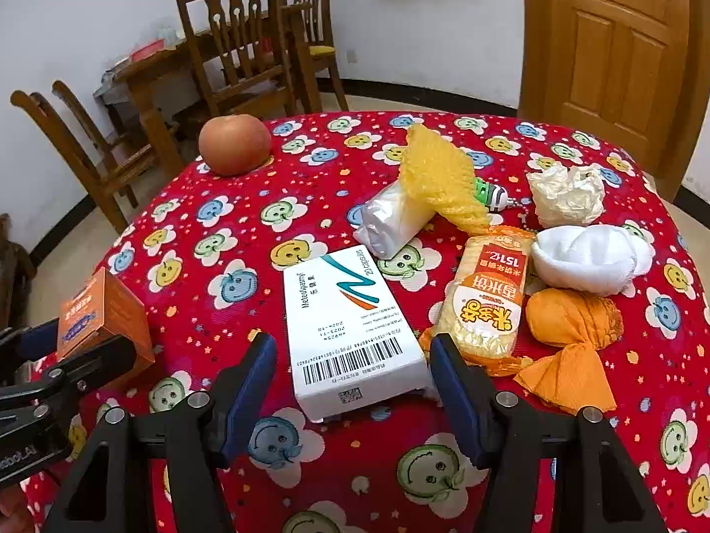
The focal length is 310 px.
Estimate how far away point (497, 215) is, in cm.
19.9
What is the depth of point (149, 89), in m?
0.700
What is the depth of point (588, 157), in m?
0.241
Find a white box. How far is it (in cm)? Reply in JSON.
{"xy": [356, 353], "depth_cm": 11.1}
